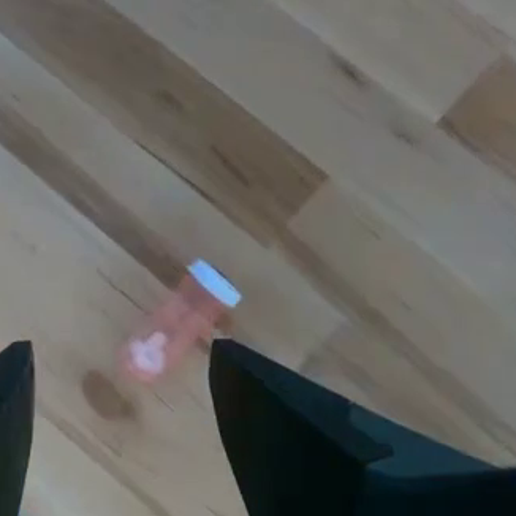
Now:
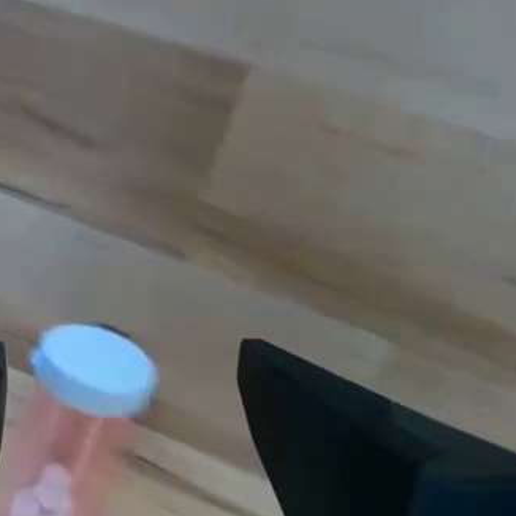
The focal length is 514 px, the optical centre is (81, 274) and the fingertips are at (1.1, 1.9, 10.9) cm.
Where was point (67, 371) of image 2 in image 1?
[195, 277]
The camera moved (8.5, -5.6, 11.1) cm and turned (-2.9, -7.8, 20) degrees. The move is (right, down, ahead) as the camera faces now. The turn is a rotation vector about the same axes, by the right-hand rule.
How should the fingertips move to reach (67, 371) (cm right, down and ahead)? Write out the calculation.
Match in image 1: (195, 277)
Lens distortion: small
With the camera's turn undone = (195, 277) rotated by (2.9, 7.8, -20) degrees = (259, 198)
Disparity in x = 259 - 67 = 192 px
Pixels from centre = 259 - 81 = 178 px
Depth = (focal length × move right - pixels from centre × move ahead) / disparity = (514 × 8.5 - 178 × 11.1) / 192 = (4369 - 1975.8) / 192 = 2393.2 / 192 = 12.5 cm
Right of the camera = (x - centre x) × depth / focal length = (67 - 81) × 12.5 / 514 = -0.3 cm
Down from the camera = (y - centre y) × depth / focal length = (371 - 274) × 12.5 / 514 = 2.4 cm
Offset = (right, down, depth) - fingertips = (-0.3, 2.4, 12.5) - (1.1, 1.9, 10.9) = (-1.4, 0.5, 1.6) cm
Between the fingers? maybe
